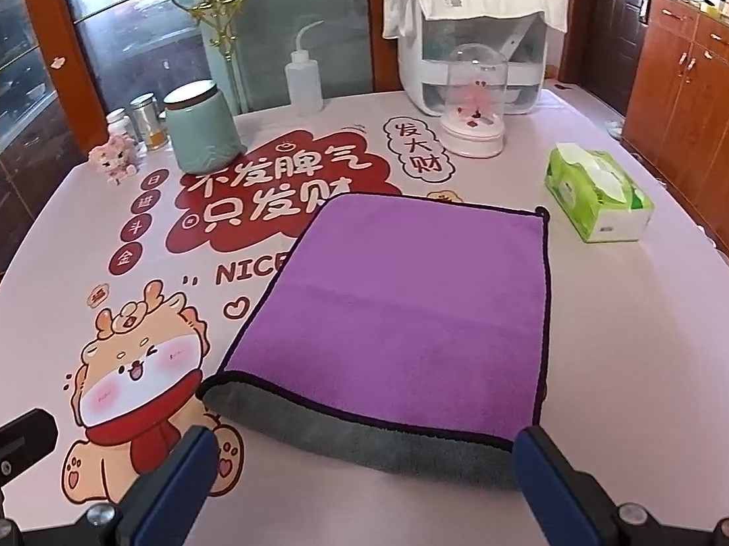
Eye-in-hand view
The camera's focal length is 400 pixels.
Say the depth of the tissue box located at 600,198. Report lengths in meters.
0.413
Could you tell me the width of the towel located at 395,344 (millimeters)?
295
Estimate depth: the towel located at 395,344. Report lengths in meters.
0.376
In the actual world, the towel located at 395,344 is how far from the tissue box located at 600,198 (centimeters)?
30.9
